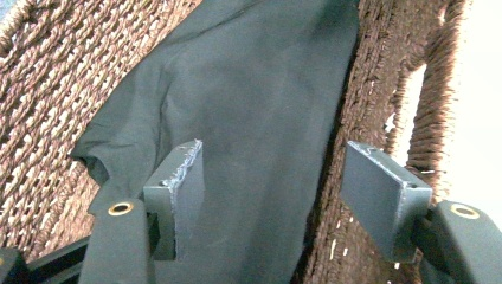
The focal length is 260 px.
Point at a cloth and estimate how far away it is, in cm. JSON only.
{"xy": [236, 85], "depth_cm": 19.7}
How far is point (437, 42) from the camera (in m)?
0.136
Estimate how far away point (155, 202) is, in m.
0.071
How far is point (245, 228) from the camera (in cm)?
17.9
